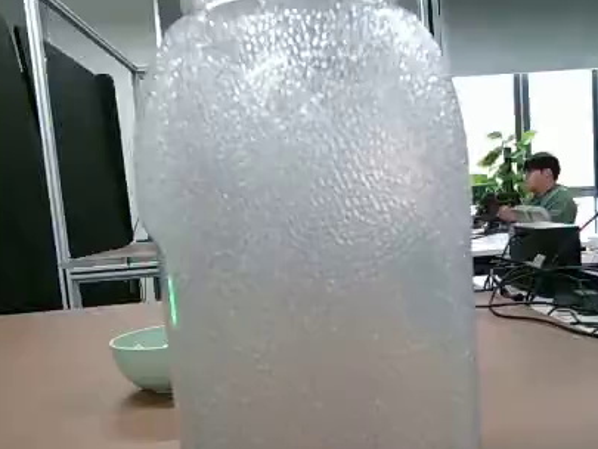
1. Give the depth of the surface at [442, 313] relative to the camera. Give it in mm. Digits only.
131
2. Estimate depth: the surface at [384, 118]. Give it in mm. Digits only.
126
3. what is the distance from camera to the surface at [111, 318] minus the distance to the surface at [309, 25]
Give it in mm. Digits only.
1049
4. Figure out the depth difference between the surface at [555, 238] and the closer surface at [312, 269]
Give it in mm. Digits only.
854
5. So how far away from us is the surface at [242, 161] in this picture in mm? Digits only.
122
